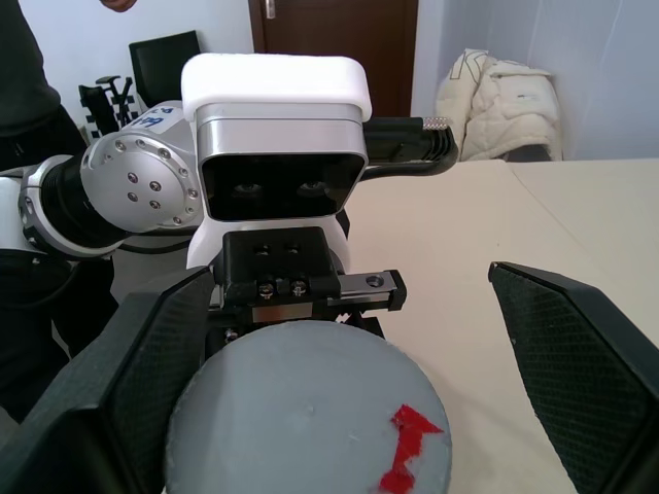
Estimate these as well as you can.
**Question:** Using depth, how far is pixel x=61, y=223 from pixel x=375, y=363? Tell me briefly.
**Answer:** 230 mm

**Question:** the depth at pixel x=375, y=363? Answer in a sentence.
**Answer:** Its depth is about 80 mm.

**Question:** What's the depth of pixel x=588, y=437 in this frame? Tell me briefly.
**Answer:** About 65 mm from the camera.

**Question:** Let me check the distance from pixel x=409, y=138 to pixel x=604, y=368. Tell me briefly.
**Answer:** Approximately 89 mm.

